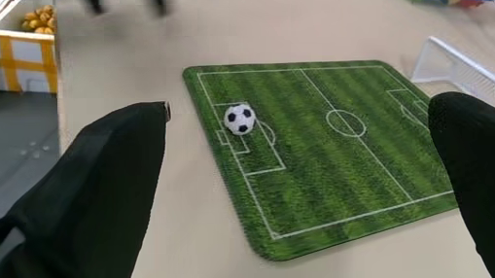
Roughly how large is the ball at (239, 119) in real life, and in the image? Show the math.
Physical span ~ 2.3 cm
Edge pixels: (224, 123), (255, 116)
Apparent span = sqrt((255 - 224)**2 + (123 - 116)**2) = 32 px
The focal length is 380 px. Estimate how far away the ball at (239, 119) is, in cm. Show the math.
Distance = focal length * physical span / apparent span = 380 * 2.3 / 32 = 27.3 cm
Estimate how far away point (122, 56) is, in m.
0.342
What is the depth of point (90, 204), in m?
0.062
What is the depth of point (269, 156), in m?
0.264
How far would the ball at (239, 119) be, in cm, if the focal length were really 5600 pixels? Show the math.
Distance = focal length * physical span / apparent span = 5600 * 2.3 / 32 = 402.5 cm
